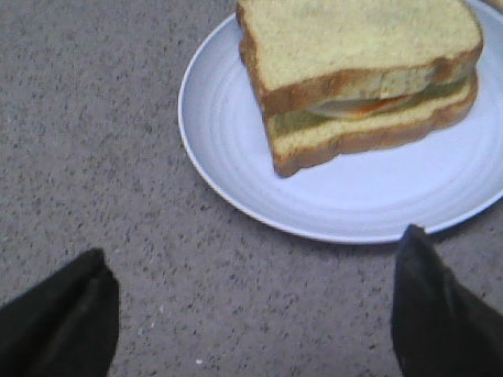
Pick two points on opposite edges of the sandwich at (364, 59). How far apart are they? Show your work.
Physical size ~ 14.1 cm
Endpoints: (253, 90), (480, 27)
Size in the image = sqrt((480 - 253)**2 + (90 - 27)**2) = 236 px
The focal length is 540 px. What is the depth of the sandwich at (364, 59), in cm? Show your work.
Distance = focal length * physical size / size in the image = 540 * 14.1 / 236 = 32.3 cm
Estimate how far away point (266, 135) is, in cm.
33.5
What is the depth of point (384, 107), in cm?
32.5
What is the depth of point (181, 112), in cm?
33.7
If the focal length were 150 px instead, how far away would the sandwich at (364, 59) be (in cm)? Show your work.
Distance = focal length * physical size / size in the image = 150 * 14.1 / 236 = 9.0 cm
